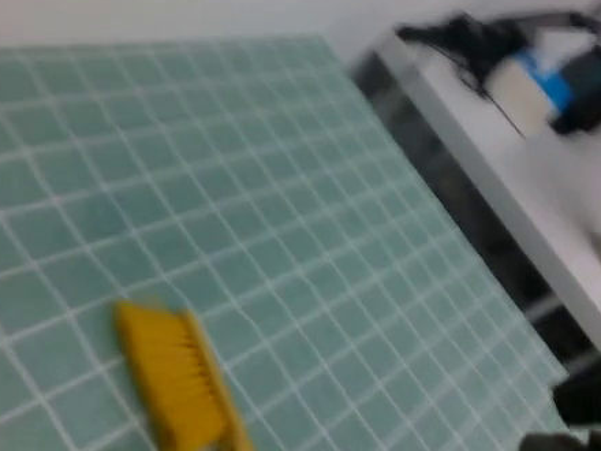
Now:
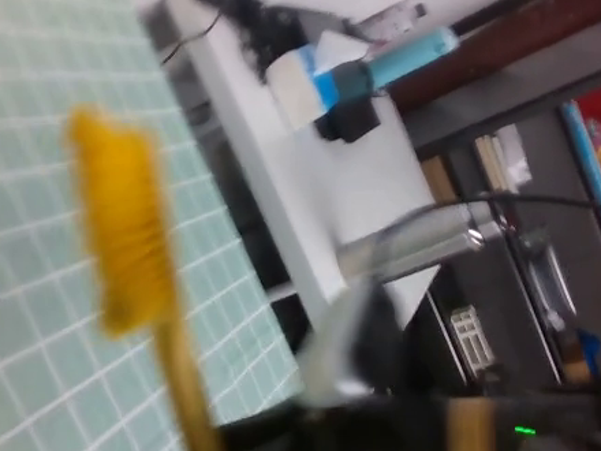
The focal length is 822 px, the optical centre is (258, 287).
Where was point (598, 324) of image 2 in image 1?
out of view
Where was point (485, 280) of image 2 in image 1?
out of view
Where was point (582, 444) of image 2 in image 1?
on the gripper
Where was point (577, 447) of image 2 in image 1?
on the gripper
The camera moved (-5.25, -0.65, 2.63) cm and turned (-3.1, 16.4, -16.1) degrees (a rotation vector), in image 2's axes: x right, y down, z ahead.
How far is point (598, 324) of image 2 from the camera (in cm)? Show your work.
In image 1: out of view, so can't triangulate
Depth by eye ~ 204.8 cm
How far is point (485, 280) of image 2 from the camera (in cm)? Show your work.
In image 1: out of view, so can't triangulate
Depth by eye ~ 200.4 cm
